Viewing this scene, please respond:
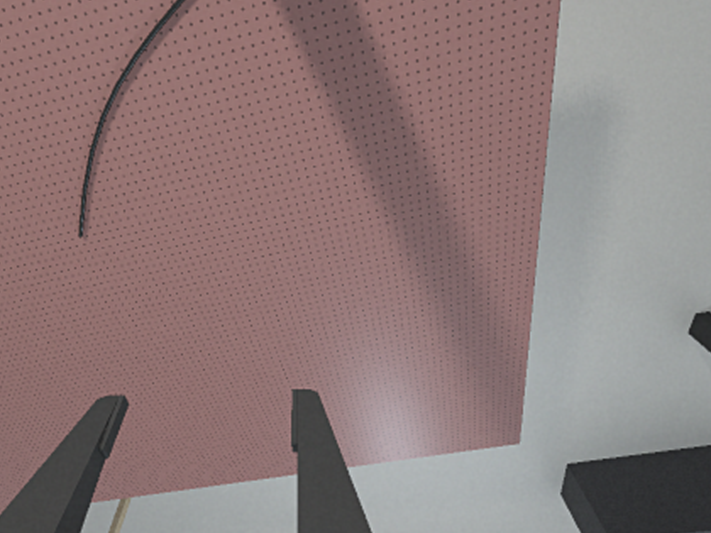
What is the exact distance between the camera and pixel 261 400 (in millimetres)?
526

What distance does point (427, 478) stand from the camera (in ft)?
7.537

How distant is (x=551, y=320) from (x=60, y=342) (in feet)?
5.505

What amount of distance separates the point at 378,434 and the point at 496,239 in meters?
0.339

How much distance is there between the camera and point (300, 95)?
1.040 ft

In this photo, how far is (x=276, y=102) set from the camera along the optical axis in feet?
1.041

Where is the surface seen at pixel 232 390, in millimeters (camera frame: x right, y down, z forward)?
(-165, 163, 509)

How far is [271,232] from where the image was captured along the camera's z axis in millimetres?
385

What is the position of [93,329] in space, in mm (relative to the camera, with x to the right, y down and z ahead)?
(-306, 73, 427)

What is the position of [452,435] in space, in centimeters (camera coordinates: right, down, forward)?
(13.6, 24.7, 61.2)

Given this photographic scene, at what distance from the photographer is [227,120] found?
1.049ft

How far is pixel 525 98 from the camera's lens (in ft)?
1.131

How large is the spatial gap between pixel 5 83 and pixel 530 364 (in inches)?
76.22

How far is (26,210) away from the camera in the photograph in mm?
338

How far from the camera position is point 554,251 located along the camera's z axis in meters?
1.495
